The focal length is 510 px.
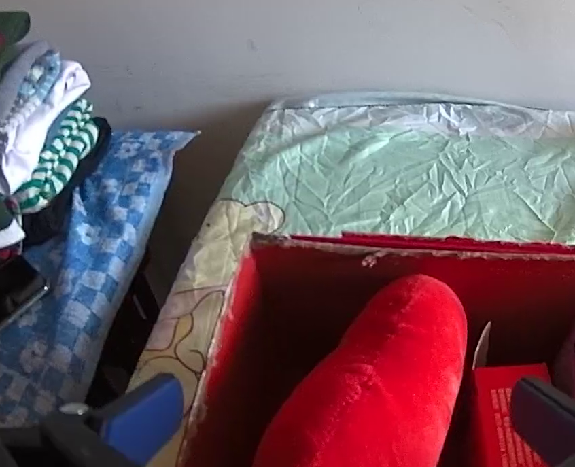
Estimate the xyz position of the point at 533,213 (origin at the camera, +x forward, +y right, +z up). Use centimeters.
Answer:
(43.6, 22.9, 2.0)

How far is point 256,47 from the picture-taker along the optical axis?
0.595 metres

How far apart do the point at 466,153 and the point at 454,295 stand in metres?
0.317

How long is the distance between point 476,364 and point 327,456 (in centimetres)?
12.9

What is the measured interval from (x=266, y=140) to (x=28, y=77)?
269 millimetres

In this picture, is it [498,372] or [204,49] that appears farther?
[204,49]

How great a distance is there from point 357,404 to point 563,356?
150 mm

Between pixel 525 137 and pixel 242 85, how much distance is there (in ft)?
1.159

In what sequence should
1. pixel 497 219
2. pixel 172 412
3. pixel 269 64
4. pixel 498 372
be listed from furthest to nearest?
pixel 269 64, pixel 497 219, pixel 498 372, pixel 172 412

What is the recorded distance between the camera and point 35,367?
37.5 cm

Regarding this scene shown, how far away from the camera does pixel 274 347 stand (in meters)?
0.294

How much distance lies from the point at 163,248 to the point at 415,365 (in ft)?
2.296

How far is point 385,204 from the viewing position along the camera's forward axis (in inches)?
18.15

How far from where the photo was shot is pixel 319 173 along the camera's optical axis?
1.649ft

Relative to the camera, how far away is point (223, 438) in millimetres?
208

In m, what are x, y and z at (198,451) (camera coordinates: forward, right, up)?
(0.184, -0.037, -0.084)

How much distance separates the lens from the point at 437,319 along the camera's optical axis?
0.213 m

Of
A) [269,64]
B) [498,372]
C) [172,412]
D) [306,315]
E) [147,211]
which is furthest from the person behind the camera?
[269,64]

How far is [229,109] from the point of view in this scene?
660 millimetres

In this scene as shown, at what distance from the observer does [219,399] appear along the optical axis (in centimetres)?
20.9

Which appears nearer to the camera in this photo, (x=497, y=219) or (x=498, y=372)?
(x=498, y=372)

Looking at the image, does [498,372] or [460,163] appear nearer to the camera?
[498,372]

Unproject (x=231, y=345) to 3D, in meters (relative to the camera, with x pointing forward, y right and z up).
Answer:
(0.226, -0.026, -0.051)
